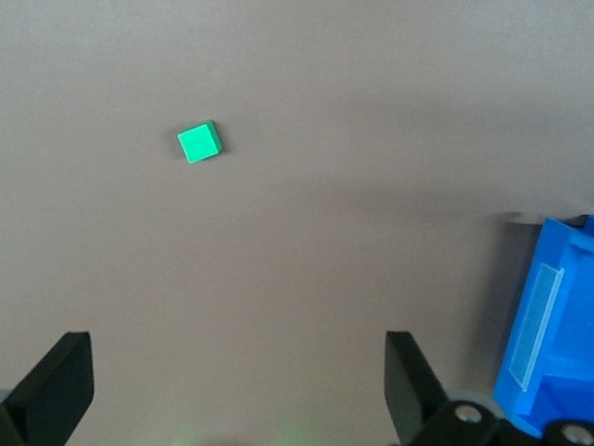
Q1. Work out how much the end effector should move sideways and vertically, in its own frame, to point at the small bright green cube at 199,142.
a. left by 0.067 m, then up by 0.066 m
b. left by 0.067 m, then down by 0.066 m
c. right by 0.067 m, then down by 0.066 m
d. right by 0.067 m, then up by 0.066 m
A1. a

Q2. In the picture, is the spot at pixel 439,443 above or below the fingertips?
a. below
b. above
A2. a

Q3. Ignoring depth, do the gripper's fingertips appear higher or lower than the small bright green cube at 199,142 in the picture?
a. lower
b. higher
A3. a

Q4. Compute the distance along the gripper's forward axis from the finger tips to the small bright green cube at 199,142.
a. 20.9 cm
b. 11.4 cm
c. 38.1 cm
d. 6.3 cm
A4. c

